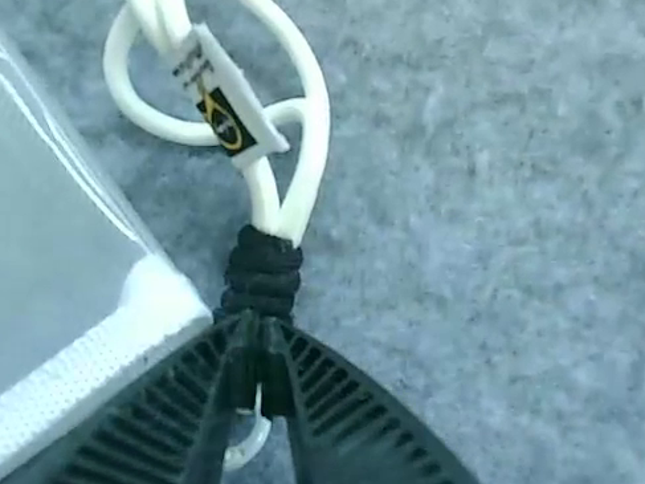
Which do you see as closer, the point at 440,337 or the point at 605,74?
the point at 440,337

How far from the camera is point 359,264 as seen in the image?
147 mm

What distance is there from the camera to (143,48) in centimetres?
15.8

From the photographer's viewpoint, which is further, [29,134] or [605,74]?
[605,74]

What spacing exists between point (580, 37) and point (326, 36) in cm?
7.1

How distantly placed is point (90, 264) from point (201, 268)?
0.083 ft

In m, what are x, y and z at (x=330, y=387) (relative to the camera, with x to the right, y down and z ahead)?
(0.001, 0.024, 0.102)

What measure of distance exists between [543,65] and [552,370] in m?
0.081

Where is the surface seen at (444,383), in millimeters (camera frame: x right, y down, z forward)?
(28, 33, 141)

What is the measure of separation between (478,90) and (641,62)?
0.156 ft

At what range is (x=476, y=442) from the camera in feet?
0.454

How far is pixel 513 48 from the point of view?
165 mm

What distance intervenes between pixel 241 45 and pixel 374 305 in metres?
0.078

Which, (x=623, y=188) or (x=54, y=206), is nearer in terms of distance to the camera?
(x=54, y=206)

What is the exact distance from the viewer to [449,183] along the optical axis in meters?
0.154

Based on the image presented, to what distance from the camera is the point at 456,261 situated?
0.149 m

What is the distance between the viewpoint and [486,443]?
138 mm

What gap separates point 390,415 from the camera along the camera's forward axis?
95mm

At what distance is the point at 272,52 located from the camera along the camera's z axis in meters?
0.160

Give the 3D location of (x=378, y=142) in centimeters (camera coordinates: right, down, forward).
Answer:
(1.5, -2.6, 15.5)

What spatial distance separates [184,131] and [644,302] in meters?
0.121
